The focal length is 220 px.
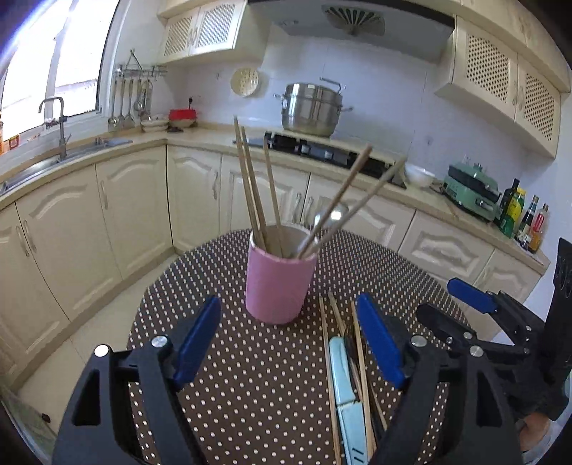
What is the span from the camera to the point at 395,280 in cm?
39.1

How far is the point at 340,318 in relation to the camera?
0.295 m

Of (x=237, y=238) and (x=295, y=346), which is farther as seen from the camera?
(x=237, y=238)

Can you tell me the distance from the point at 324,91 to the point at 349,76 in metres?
0.383

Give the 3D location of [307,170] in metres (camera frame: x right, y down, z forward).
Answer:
(0.069, -0.249, 0.764)

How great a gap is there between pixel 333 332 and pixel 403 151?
116.1 centimetres

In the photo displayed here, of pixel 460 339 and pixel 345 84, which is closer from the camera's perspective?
pixel 460 339

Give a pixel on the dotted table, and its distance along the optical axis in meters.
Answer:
(221, 386), 0.189 meters

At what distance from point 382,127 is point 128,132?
1.645 meters

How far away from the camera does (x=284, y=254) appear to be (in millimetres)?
277

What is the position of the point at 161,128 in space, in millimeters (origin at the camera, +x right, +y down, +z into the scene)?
(-880, -770, 1200)

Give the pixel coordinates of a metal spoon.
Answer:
(331, 218)

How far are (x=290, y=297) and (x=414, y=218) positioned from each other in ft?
2.110

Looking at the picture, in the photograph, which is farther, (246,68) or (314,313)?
(246,68)

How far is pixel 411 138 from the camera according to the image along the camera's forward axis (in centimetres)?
99.9

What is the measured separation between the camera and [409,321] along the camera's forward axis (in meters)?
0.308

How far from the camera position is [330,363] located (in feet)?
0.762

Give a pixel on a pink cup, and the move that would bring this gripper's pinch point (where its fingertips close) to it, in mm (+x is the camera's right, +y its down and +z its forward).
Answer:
(278, 283), offset (-10, 12, 103)

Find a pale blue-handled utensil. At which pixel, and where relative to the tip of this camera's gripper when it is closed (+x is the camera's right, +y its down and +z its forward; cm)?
[343,386], offset (6.3, 13.1, 7.2)

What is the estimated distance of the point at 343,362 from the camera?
0.756 ft

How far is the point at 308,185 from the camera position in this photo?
0.793 m
